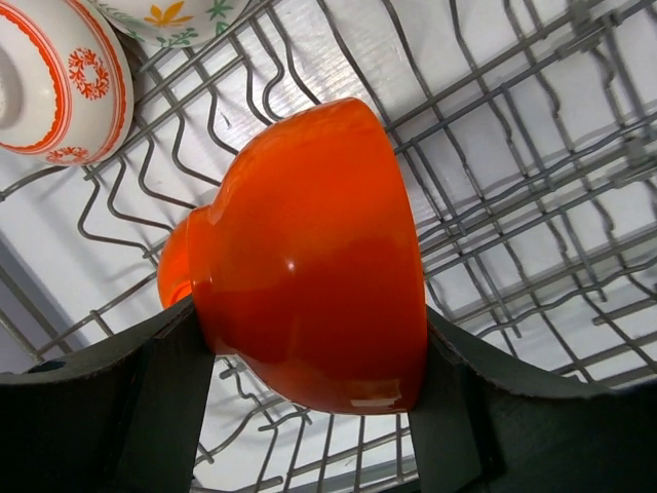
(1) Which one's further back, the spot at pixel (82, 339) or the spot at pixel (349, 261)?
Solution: spot at pixel (82, 339)
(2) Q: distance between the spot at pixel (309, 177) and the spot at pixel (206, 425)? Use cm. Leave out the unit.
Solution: 34.1
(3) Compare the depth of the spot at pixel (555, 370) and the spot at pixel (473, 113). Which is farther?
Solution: spot at pixel (555, 370)
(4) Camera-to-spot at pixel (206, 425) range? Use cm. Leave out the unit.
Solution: 37.0
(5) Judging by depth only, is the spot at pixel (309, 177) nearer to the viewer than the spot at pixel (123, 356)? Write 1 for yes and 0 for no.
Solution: 0
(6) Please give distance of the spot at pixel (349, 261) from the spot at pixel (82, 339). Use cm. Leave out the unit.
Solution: 35.3
